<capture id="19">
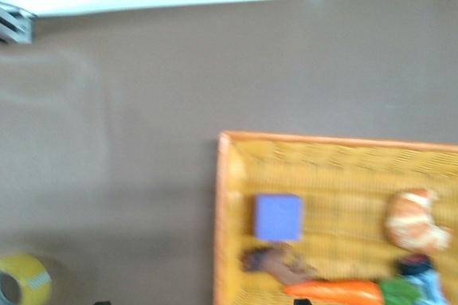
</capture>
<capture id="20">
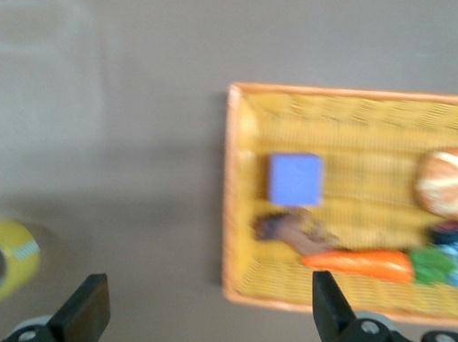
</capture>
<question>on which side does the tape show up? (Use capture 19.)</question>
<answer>Left.</answer>
